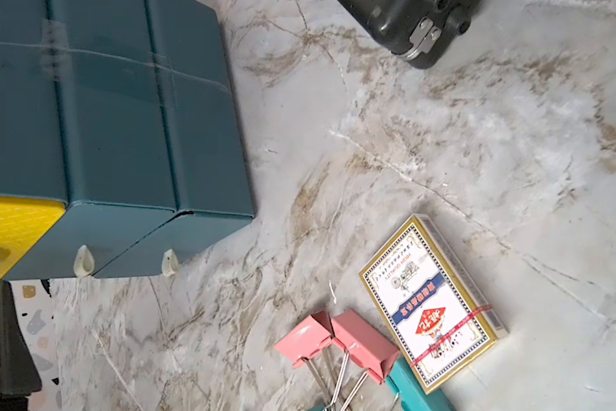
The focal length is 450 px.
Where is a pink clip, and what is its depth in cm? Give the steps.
Position in the image: (373, 352)
Endpoints: (333, 319), (391, 368)
Size in pixels = sqrt((391 - 333)^2 + (368 - 319)^2) = 76 px
Physical size ≈ 5.2 cm
Depth = focal length * physical size / size in pixels = 450 * 5.2 / 76 = 30.8 cm
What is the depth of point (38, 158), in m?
0.280
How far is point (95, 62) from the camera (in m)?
0.325
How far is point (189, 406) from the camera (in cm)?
47.5
